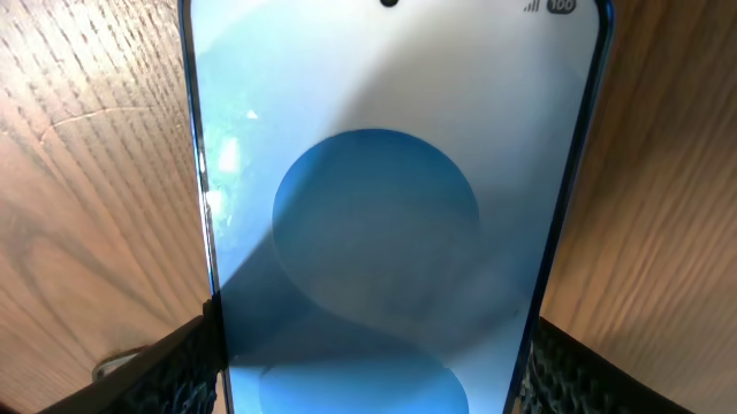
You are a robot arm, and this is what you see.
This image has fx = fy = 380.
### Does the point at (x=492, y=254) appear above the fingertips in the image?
yes

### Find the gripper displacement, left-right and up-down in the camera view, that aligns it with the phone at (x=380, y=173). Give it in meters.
0.003 m right / 0.046 m up

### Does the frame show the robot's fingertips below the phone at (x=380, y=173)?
yes

